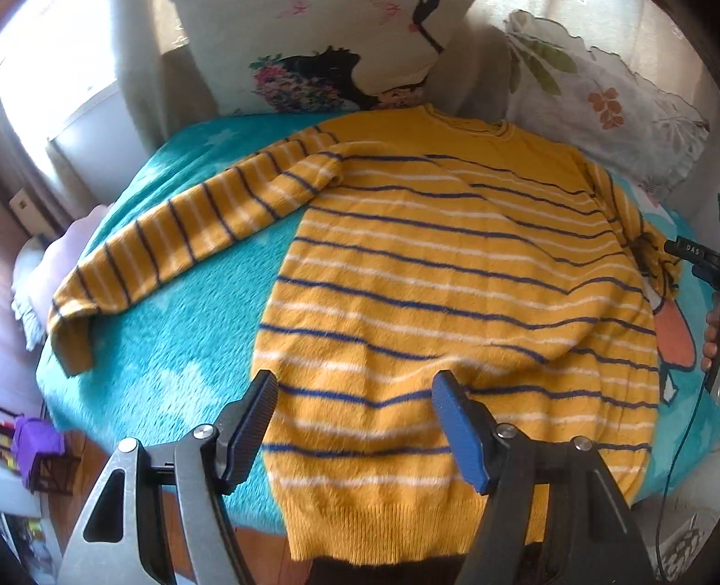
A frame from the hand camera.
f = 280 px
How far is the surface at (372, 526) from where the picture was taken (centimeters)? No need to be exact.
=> 12 centimeters.
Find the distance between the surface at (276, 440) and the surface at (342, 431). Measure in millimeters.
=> 39 millimeters.
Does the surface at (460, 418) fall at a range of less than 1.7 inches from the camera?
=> No.
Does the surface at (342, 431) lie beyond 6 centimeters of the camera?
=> Yes.
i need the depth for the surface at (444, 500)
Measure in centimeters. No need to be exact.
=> 13 centimeters.
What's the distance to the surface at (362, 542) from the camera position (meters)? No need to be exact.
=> 0.11 meters.
